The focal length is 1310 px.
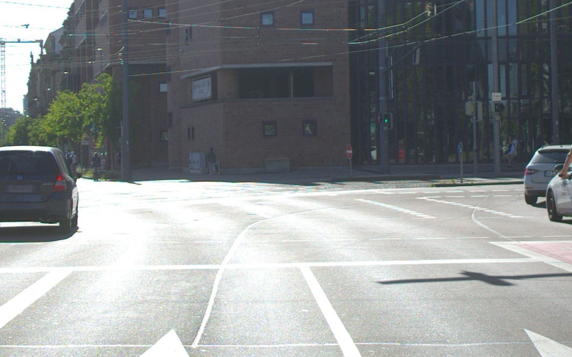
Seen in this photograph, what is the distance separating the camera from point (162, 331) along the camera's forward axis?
10.6 metres

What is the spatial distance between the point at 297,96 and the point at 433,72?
823 cm

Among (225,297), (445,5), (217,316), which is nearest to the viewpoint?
(217,316)

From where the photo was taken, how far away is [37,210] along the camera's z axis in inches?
850

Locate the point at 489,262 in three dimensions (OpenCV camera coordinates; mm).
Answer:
(2558, 1054, 16512)

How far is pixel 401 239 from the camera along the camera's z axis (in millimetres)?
20476

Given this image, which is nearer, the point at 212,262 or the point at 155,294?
the point at 155,294

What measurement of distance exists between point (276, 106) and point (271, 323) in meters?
67.9

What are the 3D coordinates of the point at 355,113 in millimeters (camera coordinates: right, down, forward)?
(4168, -3882, 78689)

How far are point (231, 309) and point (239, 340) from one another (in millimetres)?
1900

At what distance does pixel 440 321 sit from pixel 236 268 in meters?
5.16

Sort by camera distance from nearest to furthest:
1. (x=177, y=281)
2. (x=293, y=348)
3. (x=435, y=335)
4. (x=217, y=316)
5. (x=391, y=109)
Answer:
(x=293, y=348) < (x=435, y=335) < (x=217, y=316) < (x=177, y=281) < (x=391, y=109)

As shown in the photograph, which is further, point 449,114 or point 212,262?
point 449,114

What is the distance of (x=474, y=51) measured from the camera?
76.2 metres

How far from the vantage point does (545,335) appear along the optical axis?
10.4 meters

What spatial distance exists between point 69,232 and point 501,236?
285 inches

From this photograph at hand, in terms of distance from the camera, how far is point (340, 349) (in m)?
9.76

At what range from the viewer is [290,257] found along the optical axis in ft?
57.3

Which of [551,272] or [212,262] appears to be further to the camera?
[212,262]

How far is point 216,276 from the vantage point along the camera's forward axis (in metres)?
14.9

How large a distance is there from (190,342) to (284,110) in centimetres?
6896

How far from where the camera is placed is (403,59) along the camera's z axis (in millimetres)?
70383

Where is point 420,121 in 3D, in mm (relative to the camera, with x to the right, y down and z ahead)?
(7975, -3345, 77742)
